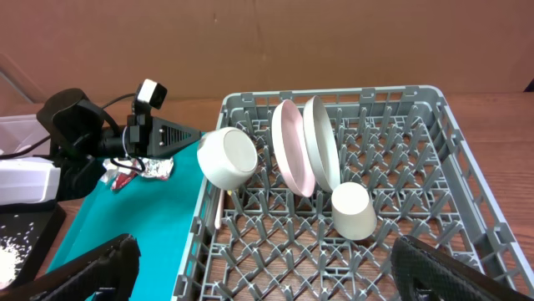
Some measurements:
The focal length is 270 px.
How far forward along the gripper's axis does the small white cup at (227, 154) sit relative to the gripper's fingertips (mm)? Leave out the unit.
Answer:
333
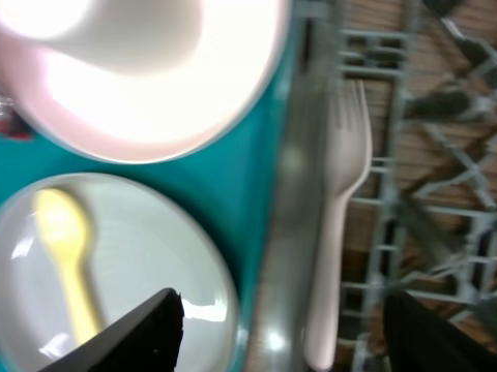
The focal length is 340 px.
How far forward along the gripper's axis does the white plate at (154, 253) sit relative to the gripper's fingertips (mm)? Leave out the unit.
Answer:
121
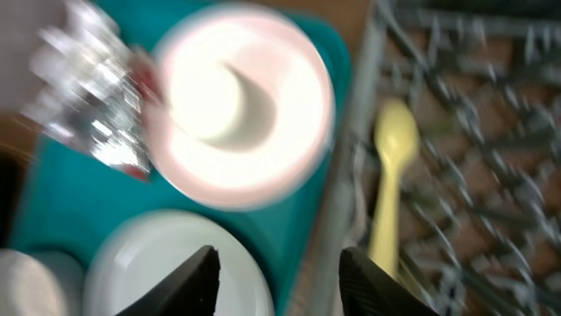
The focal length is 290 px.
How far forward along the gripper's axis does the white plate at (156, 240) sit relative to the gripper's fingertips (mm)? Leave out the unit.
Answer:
153
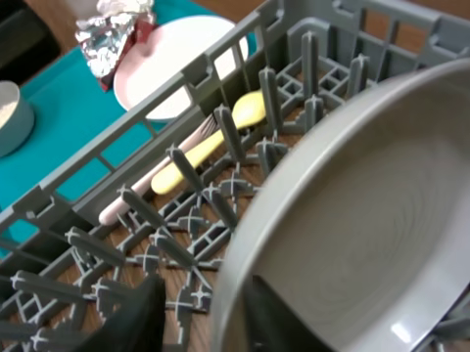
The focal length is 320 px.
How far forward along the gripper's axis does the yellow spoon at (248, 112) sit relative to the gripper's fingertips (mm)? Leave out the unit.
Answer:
241
